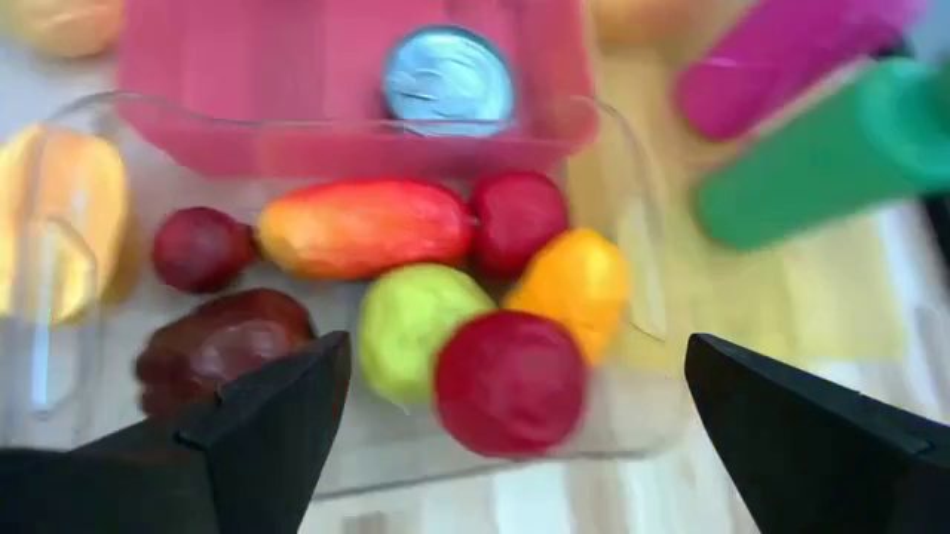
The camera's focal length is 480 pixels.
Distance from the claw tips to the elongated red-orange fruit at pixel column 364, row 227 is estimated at 16.3 centimeters.
